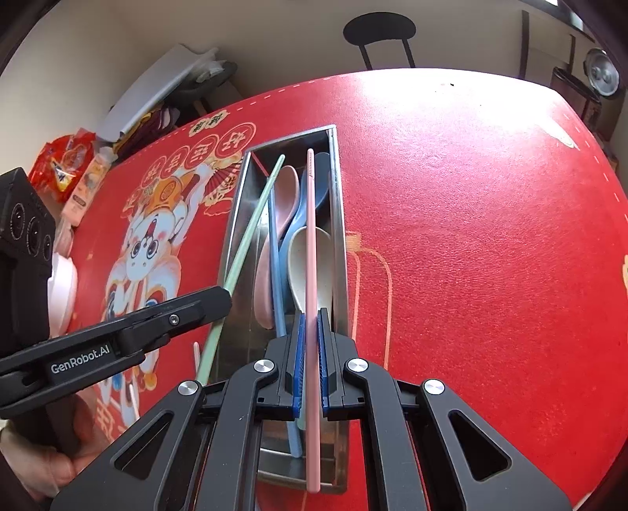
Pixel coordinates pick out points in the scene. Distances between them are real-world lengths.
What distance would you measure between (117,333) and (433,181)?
0.24 metres

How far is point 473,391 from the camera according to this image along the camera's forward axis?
0.396 feet

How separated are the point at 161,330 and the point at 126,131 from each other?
0.86 metres

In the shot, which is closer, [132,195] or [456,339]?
[456,339]

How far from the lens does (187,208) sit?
29.2cm

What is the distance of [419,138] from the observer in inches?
8.54

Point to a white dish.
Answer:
[63,283]

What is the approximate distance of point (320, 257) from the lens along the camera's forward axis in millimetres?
171

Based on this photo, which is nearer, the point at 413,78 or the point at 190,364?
the point at 190,364

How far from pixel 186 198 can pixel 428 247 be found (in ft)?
1.01

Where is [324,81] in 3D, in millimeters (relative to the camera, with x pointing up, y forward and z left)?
(302, 325, -25)

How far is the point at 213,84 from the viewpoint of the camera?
0.72m

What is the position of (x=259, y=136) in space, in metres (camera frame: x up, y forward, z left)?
(0.175, 0.305, 0.070)

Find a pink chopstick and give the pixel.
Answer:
(311, 236)

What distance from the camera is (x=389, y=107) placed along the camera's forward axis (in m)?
0.25

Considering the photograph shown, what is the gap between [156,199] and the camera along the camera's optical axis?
13.41 inches

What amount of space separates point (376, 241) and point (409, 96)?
0.23 m

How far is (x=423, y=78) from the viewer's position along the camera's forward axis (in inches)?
10.31

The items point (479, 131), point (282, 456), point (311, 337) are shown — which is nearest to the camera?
point (311, 337)
